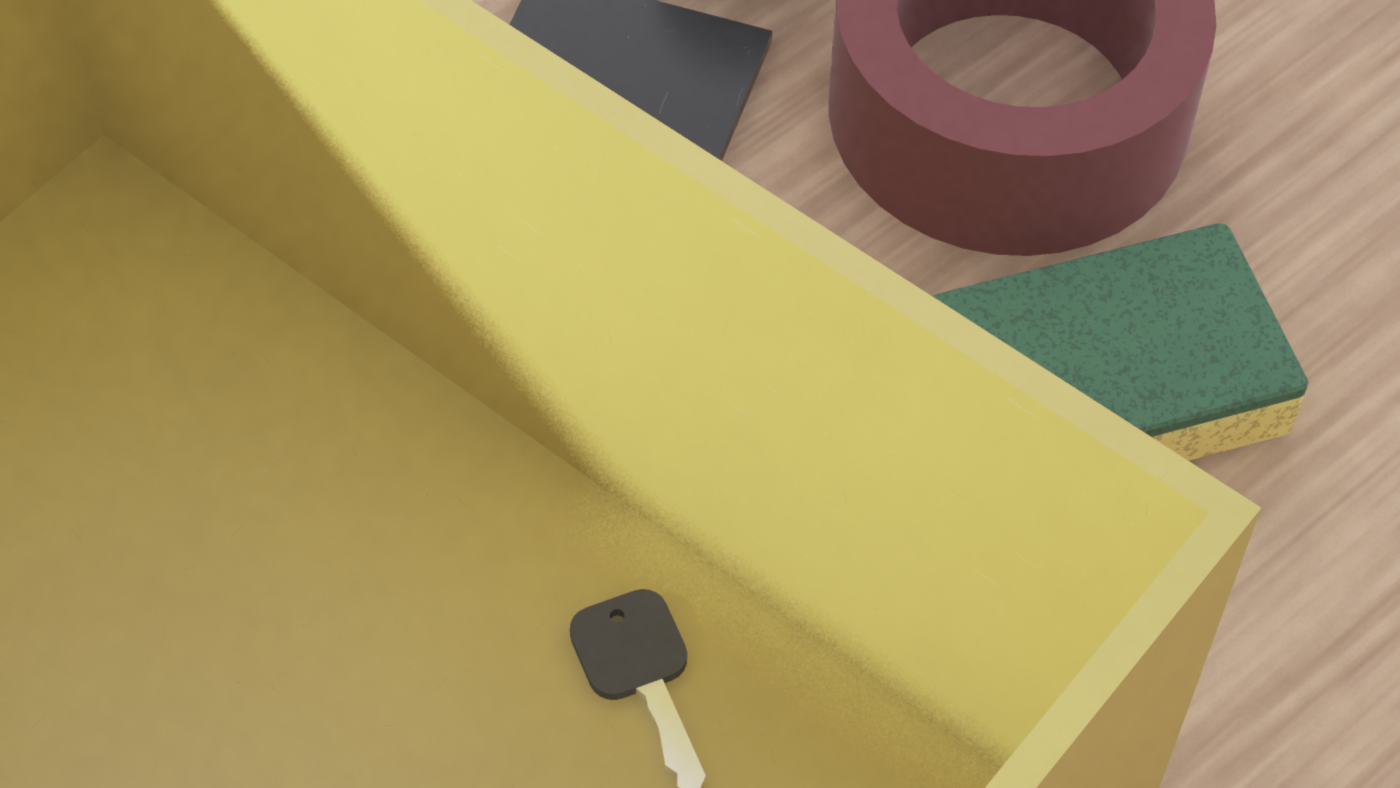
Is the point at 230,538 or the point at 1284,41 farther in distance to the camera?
the point at 1284,41

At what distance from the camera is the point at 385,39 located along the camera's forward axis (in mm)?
646

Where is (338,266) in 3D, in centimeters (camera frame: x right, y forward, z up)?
(-10.3, 76.1, 3.6)

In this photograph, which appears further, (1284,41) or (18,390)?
(1284,41)

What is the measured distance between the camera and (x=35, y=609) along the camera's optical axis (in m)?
0.72

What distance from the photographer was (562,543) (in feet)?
2.41

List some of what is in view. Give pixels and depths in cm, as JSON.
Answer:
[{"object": "sponge", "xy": [1155, 338], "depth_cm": 74.5}, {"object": "key", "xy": [639, 667], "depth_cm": 71.0}]

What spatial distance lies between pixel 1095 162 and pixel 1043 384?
8.21 inches

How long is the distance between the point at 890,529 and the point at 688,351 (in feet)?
0.21

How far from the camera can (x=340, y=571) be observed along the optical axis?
2.394ft

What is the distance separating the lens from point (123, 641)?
0.72 meters

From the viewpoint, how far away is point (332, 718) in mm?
706

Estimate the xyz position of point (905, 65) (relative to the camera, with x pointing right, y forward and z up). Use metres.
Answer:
(0.059, 0.770, 0.095)

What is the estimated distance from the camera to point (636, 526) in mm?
738

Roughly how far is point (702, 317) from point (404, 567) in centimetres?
14.1

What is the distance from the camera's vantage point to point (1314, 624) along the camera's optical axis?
727 millimetres

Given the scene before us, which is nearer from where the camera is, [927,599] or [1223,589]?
[1223,589]

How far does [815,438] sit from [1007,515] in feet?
0.19
